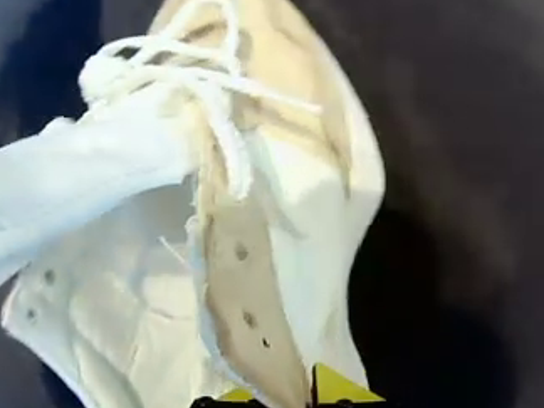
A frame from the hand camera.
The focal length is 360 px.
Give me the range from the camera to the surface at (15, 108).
about 262 mm
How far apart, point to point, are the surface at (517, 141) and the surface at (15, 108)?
about 400 mm
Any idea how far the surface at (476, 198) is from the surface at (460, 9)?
about 126 mm
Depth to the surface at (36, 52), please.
about 263 mm
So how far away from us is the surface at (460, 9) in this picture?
about 181 mm
